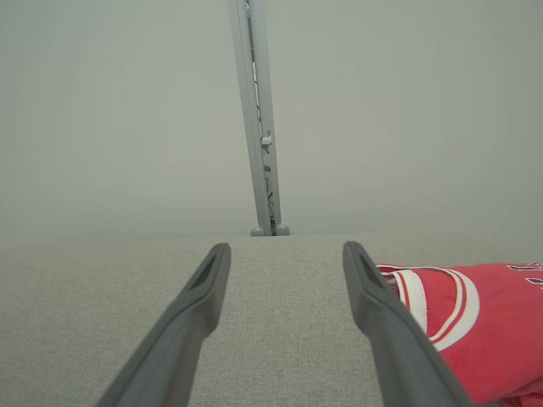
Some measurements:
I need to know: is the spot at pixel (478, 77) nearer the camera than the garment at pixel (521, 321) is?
No

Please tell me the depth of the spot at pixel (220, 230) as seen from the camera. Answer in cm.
About 81.6 cm

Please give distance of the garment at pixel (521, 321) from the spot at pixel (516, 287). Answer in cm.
About 4.9 cm

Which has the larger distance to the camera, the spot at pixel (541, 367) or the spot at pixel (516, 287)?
The spot at pixel (516, 287)

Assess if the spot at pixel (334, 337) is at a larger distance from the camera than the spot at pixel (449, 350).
Yes

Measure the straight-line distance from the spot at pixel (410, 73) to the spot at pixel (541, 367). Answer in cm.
About 62.5 cm

